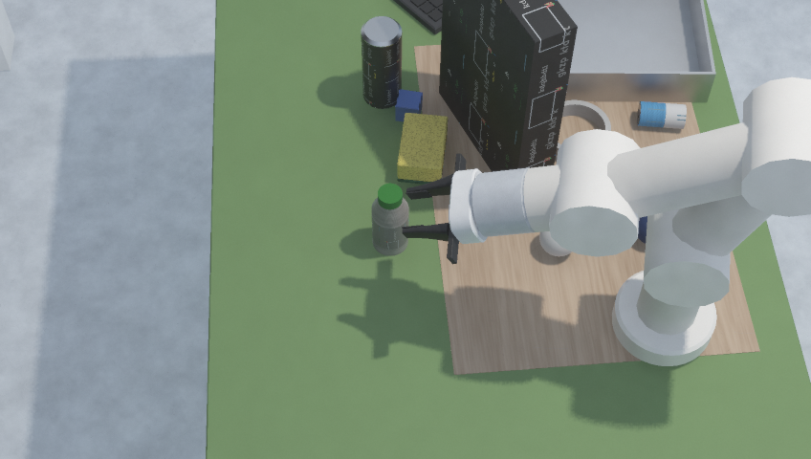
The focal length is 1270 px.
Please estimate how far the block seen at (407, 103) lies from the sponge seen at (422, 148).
About 0.08 metres

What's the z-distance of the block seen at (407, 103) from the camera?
About 1.70 metres

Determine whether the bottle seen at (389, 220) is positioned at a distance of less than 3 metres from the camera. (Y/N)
Y

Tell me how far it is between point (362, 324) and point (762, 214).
About 0.51 metres

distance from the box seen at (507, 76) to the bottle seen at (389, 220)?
About 0.22 metres

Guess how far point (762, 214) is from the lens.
About 1.28 metres

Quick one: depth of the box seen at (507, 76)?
About 1.50 metres

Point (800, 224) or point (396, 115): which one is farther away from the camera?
Point (800, 224)

